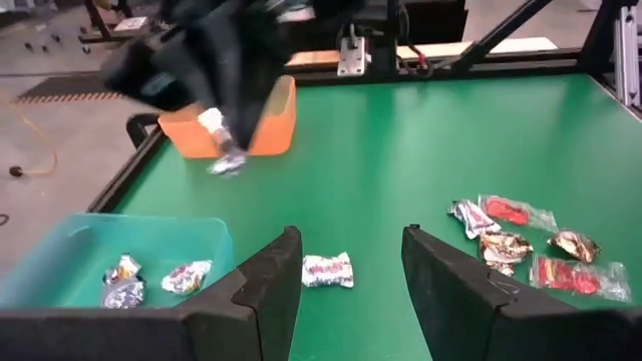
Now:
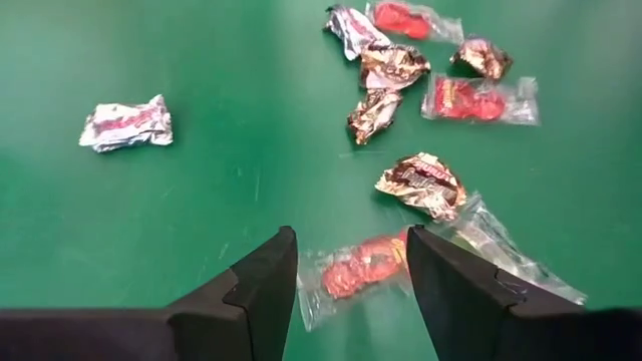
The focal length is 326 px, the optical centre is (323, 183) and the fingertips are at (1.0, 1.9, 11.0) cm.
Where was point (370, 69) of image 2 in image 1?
[487, 246]
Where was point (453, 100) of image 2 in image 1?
[555, 275]
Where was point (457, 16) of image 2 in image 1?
[548, 209]
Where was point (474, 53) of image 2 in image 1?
[568, 242]
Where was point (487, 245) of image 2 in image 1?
out of view
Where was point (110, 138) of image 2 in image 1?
[316, 279]
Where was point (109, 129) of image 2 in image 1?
[316, 272]
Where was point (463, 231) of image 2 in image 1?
out of view
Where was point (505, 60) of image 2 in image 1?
[594, 247]
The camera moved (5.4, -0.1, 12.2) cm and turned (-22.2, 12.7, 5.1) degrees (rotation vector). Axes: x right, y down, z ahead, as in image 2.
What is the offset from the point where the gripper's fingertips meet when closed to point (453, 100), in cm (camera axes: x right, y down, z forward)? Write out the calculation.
Same point in image 1: (555, 275)
Lens distortion: small, but there's too little parallax to triangulate reliably
Depth by eye ≈ 21.0 cm
Right of the camera = (x - centre x) × depth / focal length = (453 - 323) × 21.0 / 326 = 8.4 cm
Down from the camera = (y - centre y) × depth / focal length = (100 - 183) × 21.0 / 326 = -5.3 cm
Offset = (right, down, depth) - fingertips = (8.4, -5.3, 21.0) - (1.0, 1.9, 11.0) = (7.4, -7.2, 10.0) cm
Between the fingers? no
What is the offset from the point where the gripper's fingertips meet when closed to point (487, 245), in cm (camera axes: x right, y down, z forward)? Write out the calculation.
Same point in image 1: out of view, so can't triangulate
Depth by eye ≈ 17.1 cm
Right of the camera = (x - centre x) × depth / focal length = (487 - 323) × 17.1 / 326 = 8.6 cm
Down from the camera = (y - centre y) × depth / focal length = (245 - 183) × 17.1 / 326 = 3.3 cm
Offset = (right, down, depth) - fingertips = (8.6, 3.3, 17.1) - (1.0, 1.9, 11.0) = (7.6, 1.4, 6.1) cm
Between the fingers? no
